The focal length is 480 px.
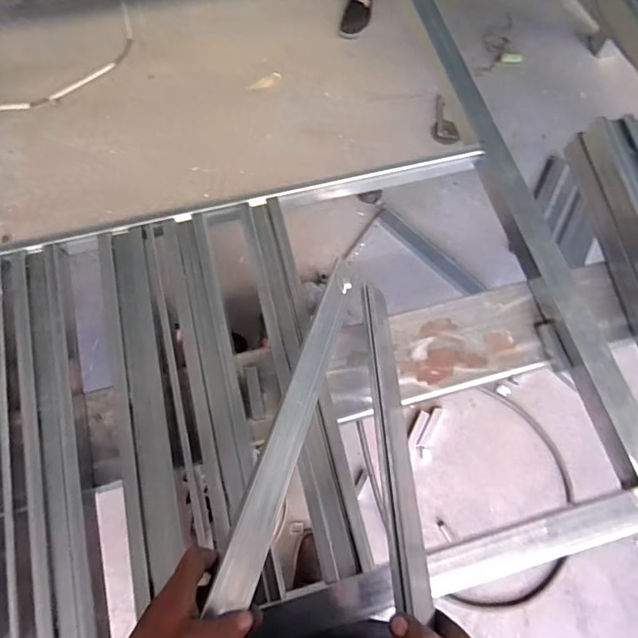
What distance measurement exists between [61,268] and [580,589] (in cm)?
144.8

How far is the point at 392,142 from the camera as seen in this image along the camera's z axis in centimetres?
174.2

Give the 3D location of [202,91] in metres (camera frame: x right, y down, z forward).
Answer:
(-0.458, -0.898, 1.878)

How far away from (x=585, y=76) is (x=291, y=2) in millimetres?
1283

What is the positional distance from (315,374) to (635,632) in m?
1.239

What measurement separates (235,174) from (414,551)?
56.97 inches

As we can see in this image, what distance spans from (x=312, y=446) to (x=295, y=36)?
1.989 m

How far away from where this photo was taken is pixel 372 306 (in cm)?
75.7

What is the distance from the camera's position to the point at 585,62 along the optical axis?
1879mm

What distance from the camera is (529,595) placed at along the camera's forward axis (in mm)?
1252

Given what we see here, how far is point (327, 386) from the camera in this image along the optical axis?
711 mm

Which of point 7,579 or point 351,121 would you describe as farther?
point 351,121

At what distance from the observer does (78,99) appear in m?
1.831

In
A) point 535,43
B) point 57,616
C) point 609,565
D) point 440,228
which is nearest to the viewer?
point 57,616

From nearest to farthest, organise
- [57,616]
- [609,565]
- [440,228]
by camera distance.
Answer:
[57,616] < [609,565] < [440,228]

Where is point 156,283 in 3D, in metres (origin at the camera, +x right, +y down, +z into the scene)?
(-0.259, -0.057, 0.756)

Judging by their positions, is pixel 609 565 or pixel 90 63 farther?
pixel 90 63

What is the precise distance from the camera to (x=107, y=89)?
184.7 centimetres

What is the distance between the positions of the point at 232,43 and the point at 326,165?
2.648 feet

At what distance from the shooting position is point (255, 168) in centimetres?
168.8

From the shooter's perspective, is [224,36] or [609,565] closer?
[609,565]

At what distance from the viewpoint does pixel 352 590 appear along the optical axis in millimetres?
613

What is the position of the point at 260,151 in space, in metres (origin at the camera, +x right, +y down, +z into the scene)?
(-0.216, -0.615, 1.743)
